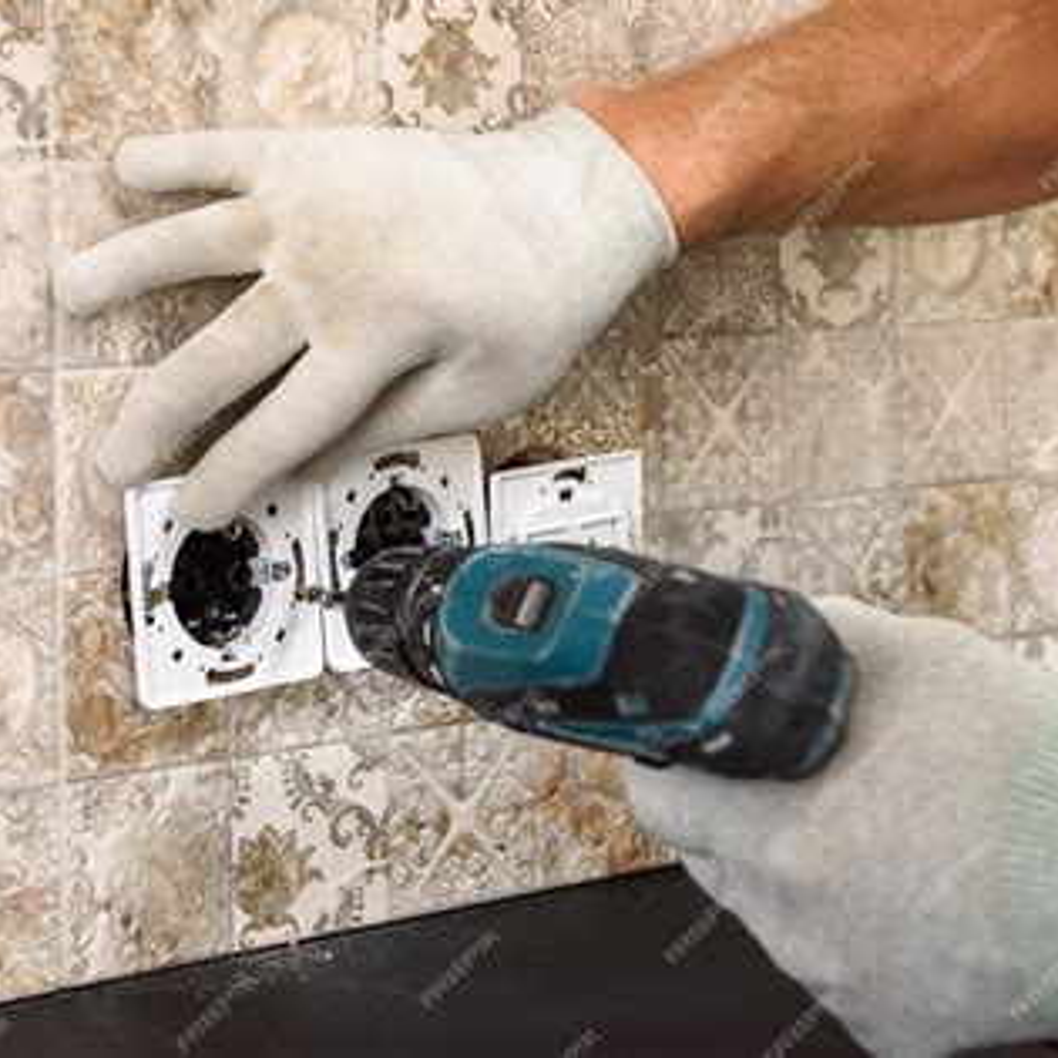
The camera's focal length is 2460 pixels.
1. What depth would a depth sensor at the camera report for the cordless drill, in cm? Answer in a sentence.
From the lens, the cordless drill is about 62.5 cm away.
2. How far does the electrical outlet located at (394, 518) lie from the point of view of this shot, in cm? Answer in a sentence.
The z-distance from the camera to the electrical outlet located at (394, 518) is 83.6 cm.
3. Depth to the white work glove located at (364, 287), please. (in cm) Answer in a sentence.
The white work glove located at (364, 287) sits 75.5 cm from the camera.
